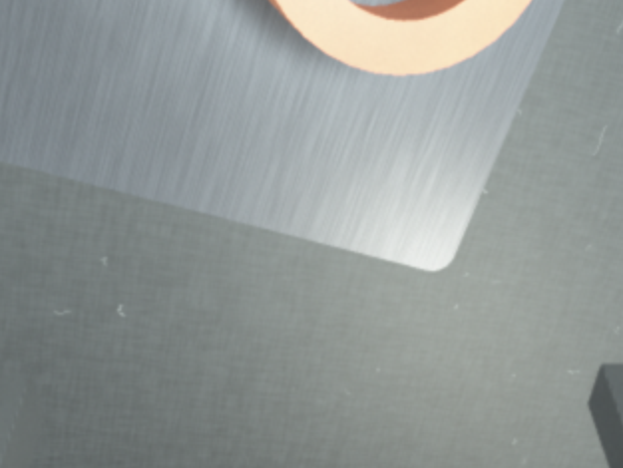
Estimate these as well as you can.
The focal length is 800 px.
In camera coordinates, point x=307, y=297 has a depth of 39.7 centimeters.
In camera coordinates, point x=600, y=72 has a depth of 37.9 centimeters.
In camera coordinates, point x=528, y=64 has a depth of 37.0 centimeters.
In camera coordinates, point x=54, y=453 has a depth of 40.5 centimeters.
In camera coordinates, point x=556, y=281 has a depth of 42.0 centimeters.
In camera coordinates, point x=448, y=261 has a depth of 40.2 centimeters.
